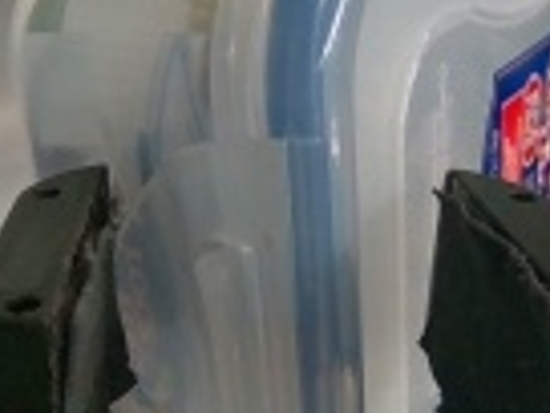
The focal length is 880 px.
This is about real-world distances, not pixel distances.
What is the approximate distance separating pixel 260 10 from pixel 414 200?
3.3 centimetres

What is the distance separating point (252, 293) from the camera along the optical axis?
0.09 metres

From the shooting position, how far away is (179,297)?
0.10 m

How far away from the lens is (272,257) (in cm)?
9.0

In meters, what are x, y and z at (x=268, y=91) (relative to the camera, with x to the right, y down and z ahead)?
(-0.001, -0.011, 0.086)

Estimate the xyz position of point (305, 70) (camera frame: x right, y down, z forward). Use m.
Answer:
(0.003, -0.013, 0.086)

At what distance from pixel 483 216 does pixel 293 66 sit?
2.6 cm

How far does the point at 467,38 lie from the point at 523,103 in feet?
0.12

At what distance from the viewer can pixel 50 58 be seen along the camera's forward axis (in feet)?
0.38

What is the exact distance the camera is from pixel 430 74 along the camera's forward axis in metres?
0.11

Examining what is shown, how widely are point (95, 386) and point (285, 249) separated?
2.3 centimetres

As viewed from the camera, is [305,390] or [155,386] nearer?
[305,390]

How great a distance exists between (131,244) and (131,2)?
29 mm

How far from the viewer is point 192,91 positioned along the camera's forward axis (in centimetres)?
9.5

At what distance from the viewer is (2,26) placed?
180mm

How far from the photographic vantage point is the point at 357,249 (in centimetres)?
9.3

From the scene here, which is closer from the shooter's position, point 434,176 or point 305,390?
point 305,390

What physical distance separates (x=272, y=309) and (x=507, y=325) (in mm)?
23

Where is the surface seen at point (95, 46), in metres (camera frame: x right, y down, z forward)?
(-0.023, -0.020, 0.108)

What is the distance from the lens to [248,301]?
0.09 meters

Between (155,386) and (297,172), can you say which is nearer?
(297,172)
